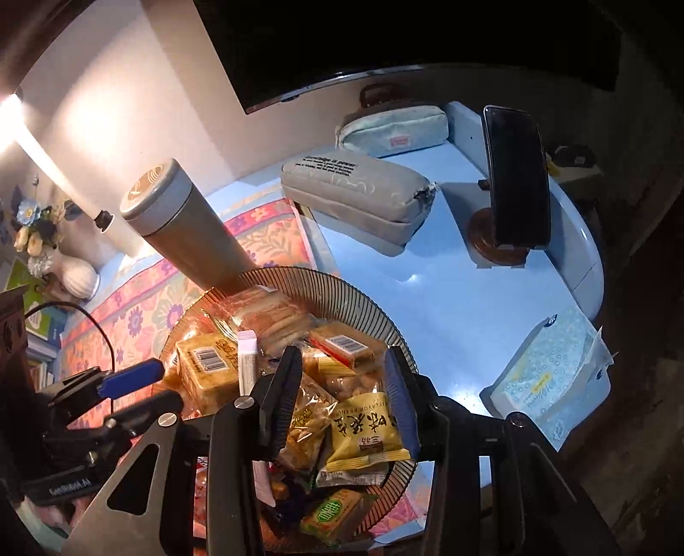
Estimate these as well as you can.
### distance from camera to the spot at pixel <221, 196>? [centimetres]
45.8 cm.

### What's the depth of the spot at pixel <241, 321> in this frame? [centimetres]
21.1 cm or so.

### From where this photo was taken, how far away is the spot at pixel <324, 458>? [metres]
The spot at pixel <324, 458> sits about 0.164 m away.

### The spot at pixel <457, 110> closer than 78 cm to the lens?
Yes.

